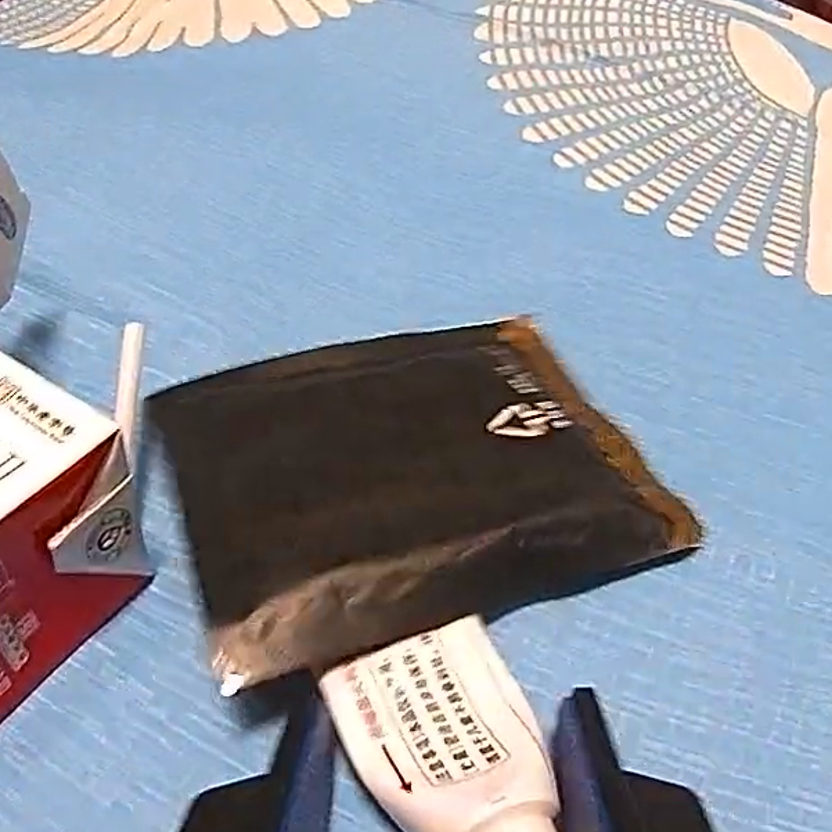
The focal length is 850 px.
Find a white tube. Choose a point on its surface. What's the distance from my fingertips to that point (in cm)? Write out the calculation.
Where the fingertips would meet: at (449, 747), depth ≈ 12.9 cm
White tube: at (458, 756), depth ≈ 11.7 cm
Ahead = object depth - fingertip depth = 11.7 - 12.9 = -1.2 cm
Right of the fingertips ≈ 0.1 cm
Down from the fingertips ≈ -0.2 cm
Distance = √(ahead² + right² + down²) = √((-1.2)² + 0.1² + (-0.2)²) = 1.2 cm
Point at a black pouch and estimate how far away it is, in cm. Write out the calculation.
Location: (417, 479)
Opposite edges: (187, 547), (611, 418)
Apparent span = √((611 - 187)² + (547 - 418)²) = 443 px
Actual span ≈ 8.4 cm
Depth = focal length · actual span / apparent span = 850 · 8.4 / 443 = 16.1 cm
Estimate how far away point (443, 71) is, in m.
0.265
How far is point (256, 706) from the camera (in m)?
0.131
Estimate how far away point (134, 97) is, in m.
0.247
